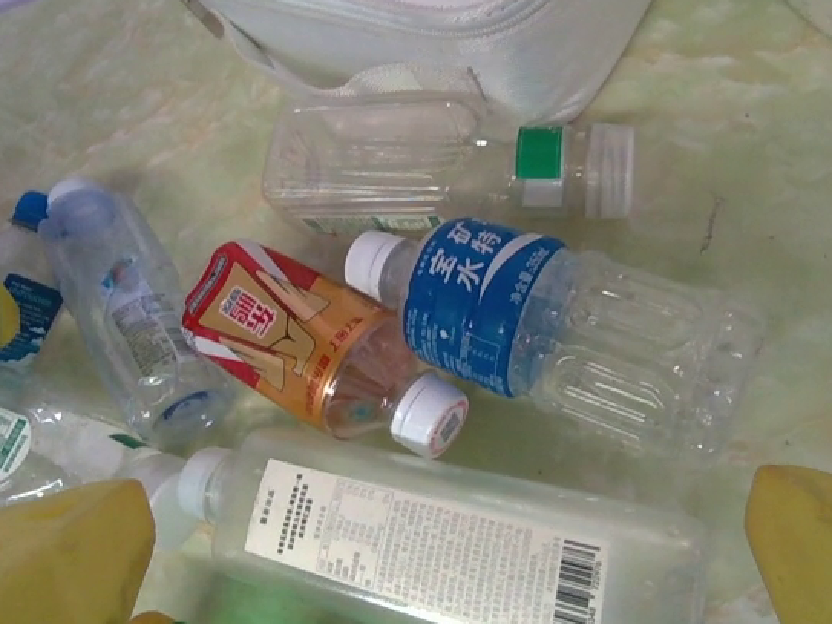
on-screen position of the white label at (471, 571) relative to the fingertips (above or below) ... Below.
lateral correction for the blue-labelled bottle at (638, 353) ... Right.
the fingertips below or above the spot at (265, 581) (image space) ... Above.
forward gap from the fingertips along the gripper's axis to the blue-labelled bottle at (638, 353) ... 9.5 centimeters.
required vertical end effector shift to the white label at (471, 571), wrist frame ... 9.1 centimeters down.
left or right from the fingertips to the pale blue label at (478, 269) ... Right.
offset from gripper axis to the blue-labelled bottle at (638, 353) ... 6.3 centimeters to the right, 3.3 centimeters down.
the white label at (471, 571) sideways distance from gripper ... 0.9 centimeters to the right.
